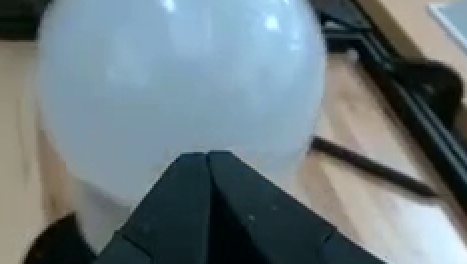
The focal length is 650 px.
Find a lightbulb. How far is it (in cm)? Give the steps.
Position in the image: (182, 45)
Edges: (43, 119), (315, 22)
Apparent size = √((315 - 43)² + (119 - 22)²) = 289 px
Real size ≈ 5.5 cm
Depth = focal length · real size / apparent size = 650 · 5.5 / 289 = 12.4 cm
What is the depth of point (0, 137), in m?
0.482
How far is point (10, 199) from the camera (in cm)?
43.8
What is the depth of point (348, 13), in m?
0.693
